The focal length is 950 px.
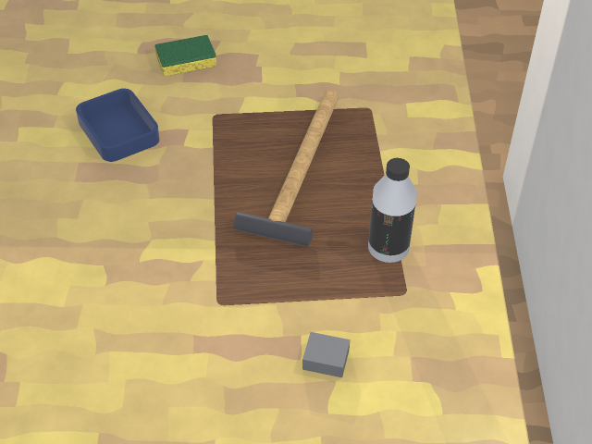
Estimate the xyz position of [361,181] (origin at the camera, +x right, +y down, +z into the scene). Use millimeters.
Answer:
(98, -61, 1441)

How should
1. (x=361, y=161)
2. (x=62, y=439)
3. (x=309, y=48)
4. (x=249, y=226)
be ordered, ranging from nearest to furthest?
(x=62, y=439), (x=249, y=226), (x=361, y=161), (x=309, y=48)

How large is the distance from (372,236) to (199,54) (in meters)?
0.500

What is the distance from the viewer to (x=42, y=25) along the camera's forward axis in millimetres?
1705

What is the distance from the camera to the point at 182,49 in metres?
1.618

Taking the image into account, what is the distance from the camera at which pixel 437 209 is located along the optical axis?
1.404 m

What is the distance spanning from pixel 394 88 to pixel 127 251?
54.1 centimetres

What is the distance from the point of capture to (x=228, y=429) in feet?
3.782

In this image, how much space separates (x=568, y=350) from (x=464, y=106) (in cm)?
52.9

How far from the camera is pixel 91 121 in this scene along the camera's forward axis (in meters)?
1.526

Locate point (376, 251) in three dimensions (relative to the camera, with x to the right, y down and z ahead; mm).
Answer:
(112, 40, 1326)

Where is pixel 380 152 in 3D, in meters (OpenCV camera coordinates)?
(0.132, -0.109, 1.486)

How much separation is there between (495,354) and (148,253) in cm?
49.4

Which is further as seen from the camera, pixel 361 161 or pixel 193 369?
pixel 361 161

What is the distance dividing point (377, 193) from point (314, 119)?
0.282 metres

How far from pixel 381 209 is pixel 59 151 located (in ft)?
1.761

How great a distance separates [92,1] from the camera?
1756mm

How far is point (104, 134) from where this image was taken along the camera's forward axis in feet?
4.939

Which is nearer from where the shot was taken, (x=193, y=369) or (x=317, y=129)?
(x=193, y=369)

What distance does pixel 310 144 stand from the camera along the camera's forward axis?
1.459m

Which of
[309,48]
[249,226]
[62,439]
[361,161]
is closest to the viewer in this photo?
[62,439]

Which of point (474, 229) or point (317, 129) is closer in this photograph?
point (474, 229)

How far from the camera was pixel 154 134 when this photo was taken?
1.476m
